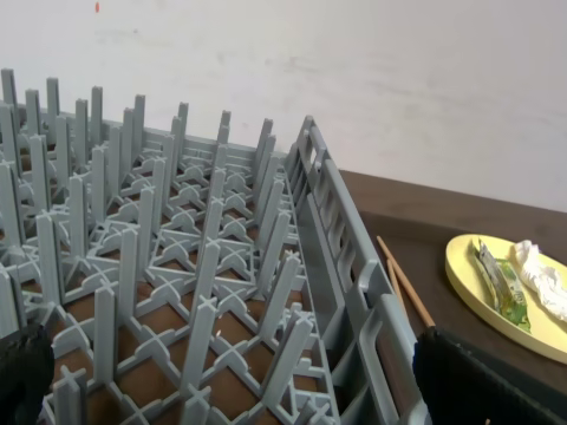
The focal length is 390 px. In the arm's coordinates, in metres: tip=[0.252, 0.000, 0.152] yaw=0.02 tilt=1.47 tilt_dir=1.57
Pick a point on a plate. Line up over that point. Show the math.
Plate: pixel (532, 299)
Going straight down, the gripper lands: below the image
Offset right in the image: about 0.357 m
Offset up in the image: about 0.231 m
Image right, in the arm's axes = (cos(yaw), sin(yaw)) = (cos(0.02), sin(0.02)) = (1.000, 0.020)
Image up, in the arm's axes = (-sin(yaw), cos(yaw)) = (-0.020, 1.000)
Move = offset right * image right + offset up * image up = 0.357 * (1.000, 0.020) + 0.231 * (-0.020, 1.000) = (0.352, 0.238) m
New position = tip + move = (0.252, 0.000) + (0.352, 0.238) = (0.604, 0.238) m
Distance to move = sqrt(0.352^2 + 0.238^2) = 0.425 m
Lined up to begin with (within 0.02 m)? 0.425 >= 0.02, so no
